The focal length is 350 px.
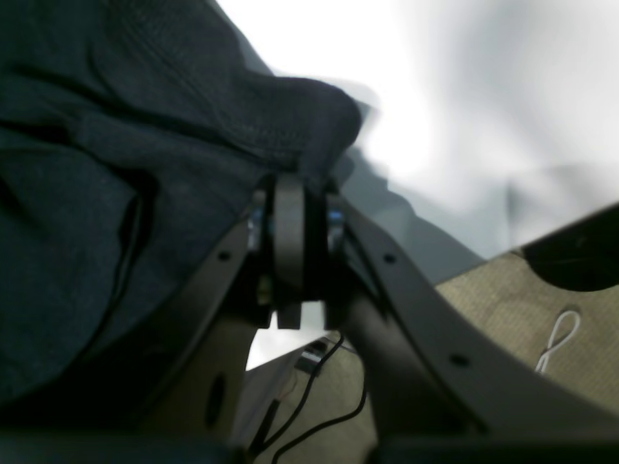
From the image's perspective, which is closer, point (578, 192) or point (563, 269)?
point (578, 192)

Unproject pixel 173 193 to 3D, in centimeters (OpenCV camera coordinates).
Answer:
(-5.1, -1.5, 13.3)

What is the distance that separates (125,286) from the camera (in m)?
0.151

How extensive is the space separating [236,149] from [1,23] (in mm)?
116

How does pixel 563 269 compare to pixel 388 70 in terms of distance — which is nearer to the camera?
pixel 388 70

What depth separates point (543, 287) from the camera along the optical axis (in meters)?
0.777

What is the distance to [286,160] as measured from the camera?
116 mm

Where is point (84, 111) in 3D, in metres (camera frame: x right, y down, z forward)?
(-0.087, -0.047, 0.135)

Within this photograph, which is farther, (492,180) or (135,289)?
(135,289)

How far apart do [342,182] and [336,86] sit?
0.031 m

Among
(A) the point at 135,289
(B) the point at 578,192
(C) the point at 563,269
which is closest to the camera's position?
(B) the point at 578,192

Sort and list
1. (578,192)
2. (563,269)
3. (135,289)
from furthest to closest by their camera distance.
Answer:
1. (563,269)
2. (135,289)
3. (578,192)

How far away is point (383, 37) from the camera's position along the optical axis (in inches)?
4.22

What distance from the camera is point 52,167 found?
0.147 metres

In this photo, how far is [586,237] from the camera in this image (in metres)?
0.698

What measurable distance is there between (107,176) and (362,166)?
99mm

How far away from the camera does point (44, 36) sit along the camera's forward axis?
0.136 metres

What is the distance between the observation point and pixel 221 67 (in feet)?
0.385

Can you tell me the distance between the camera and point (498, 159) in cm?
10.6

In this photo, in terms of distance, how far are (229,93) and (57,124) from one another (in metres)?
0.080

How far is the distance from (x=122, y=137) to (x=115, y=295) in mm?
68

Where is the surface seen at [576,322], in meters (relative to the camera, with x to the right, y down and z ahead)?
(0.584, 0.198, 0.775)

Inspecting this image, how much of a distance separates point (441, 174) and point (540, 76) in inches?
1.42
